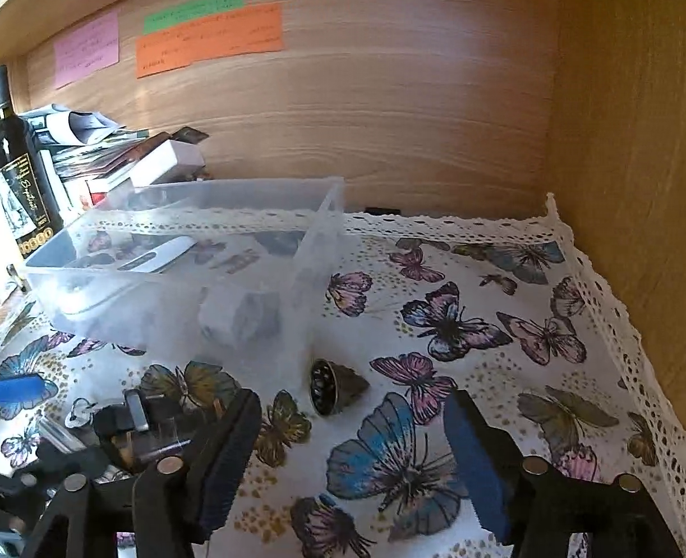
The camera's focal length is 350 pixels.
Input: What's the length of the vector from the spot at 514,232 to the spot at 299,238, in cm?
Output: ~22.3 cm
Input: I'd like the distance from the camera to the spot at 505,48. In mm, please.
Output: Around 292 mm.
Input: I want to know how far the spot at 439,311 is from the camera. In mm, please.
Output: 256 mm or so.
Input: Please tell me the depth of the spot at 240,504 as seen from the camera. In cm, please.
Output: About 13.8 cm from the camera.
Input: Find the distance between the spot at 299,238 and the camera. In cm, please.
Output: Roughly 34.7 cm from the viewpoint.
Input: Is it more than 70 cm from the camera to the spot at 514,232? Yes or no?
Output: No
